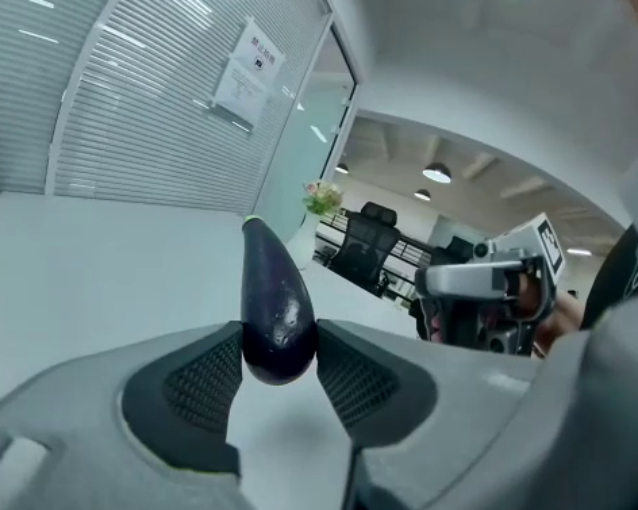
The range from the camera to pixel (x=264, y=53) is 74 centimeters.
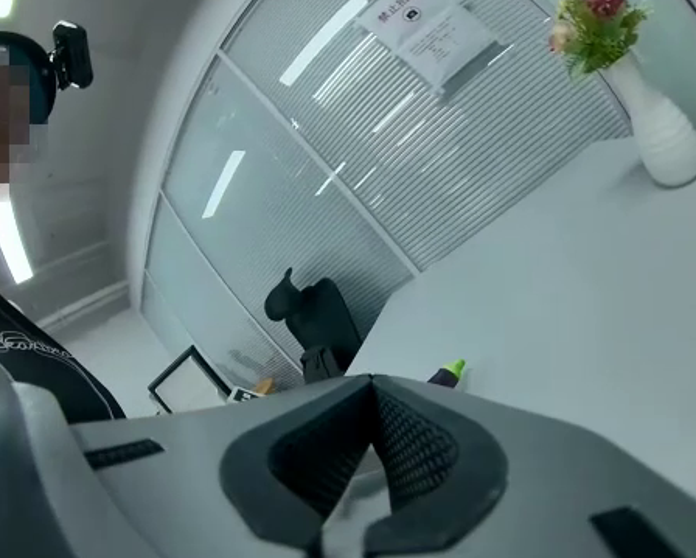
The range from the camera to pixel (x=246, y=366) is 201 centimeters.
